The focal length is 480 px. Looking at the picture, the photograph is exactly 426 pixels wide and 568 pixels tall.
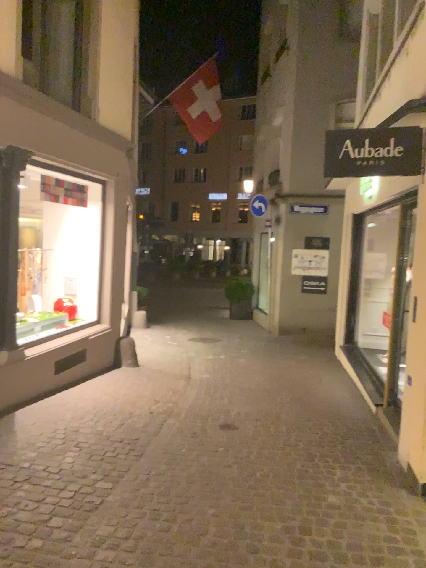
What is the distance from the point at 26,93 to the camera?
177 inches

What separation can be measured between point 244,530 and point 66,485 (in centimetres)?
126

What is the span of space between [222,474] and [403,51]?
13.2 ft

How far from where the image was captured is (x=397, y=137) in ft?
12.0

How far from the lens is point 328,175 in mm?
3787

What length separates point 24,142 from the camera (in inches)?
178

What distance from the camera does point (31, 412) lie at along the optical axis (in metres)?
4.67

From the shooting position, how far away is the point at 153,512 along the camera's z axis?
2.95m

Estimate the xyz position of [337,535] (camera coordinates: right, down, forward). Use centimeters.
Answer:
(73, 149, 276)

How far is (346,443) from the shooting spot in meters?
4.19

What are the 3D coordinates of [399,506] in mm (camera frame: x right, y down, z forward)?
(1231, 1500, 3125)

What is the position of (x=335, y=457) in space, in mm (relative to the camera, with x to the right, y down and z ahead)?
(1009, 1472, 3900)

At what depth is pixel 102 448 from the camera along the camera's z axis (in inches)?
154

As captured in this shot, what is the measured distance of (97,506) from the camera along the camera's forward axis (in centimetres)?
300

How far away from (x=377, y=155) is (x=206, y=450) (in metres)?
2.75
